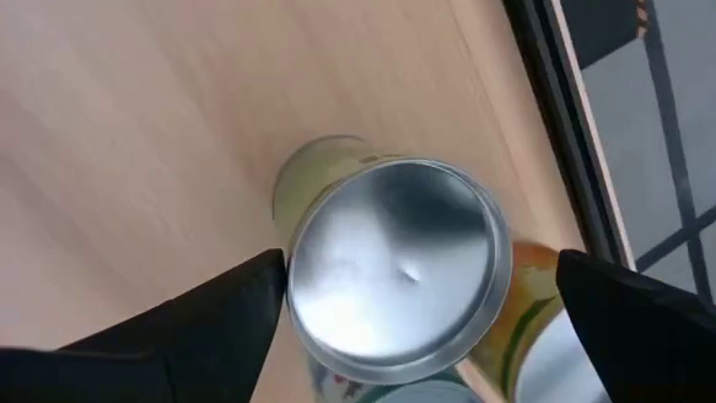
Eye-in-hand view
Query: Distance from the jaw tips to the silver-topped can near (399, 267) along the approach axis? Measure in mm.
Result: 8 mm
